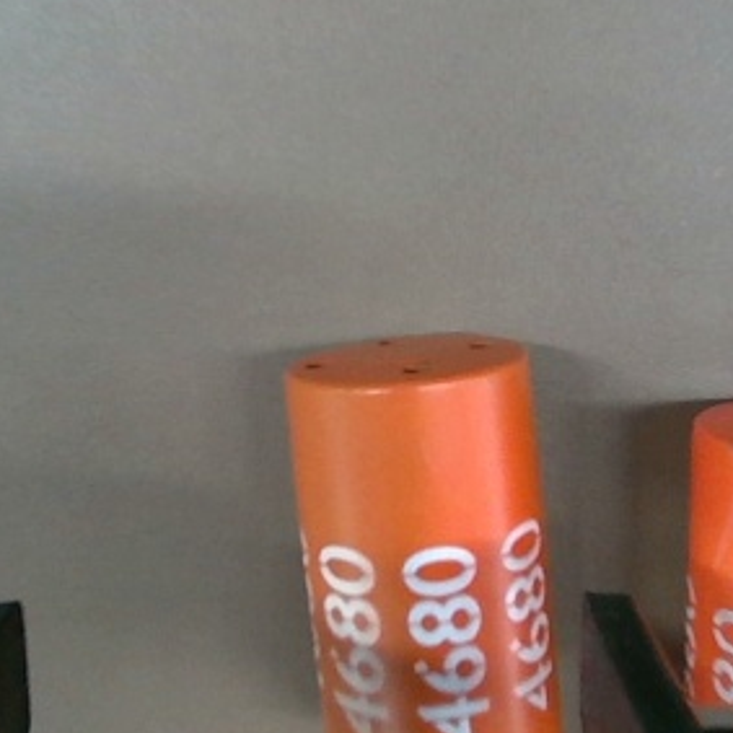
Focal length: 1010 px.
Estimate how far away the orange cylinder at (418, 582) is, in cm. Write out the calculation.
Actual span ≈ 4.4 cm
Endpoints: (308, 595), (547, 569)
Span in pixels = √((547 - 308)² + (595 - 569)²) = 240 px
Depth = focal length × actual span / span in pixels = 1010 × 4.4 / 240 = 18.5 cm
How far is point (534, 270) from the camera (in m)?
0.201
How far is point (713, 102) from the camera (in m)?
0.195
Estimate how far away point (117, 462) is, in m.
0.213
